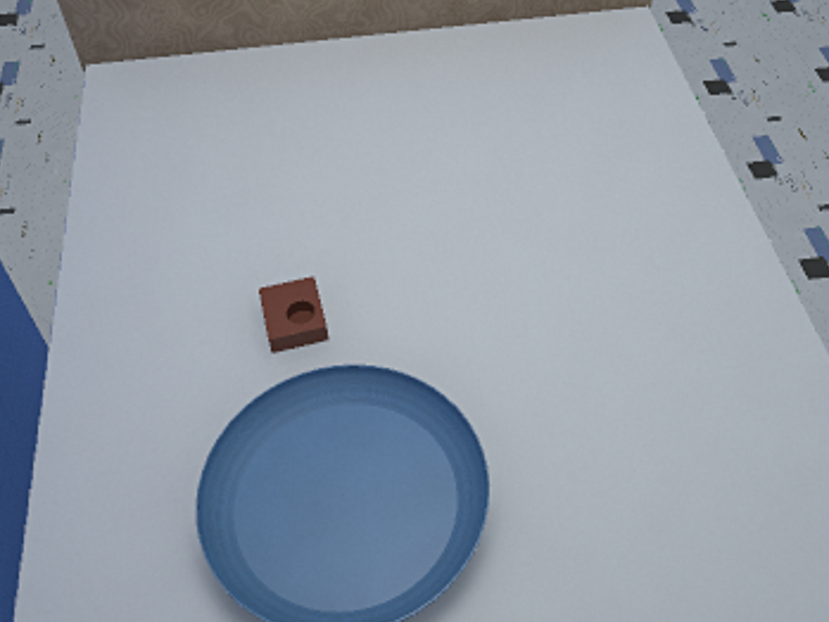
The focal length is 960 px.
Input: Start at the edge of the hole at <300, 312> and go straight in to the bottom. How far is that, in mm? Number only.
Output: 17
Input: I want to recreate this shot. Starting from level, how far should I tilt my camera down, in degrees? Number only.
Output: 53
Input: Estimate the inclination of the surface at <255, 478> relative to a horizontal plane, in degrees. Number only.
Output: 1
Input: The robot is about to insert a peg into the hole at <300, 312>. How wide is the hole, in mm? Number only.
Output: 31
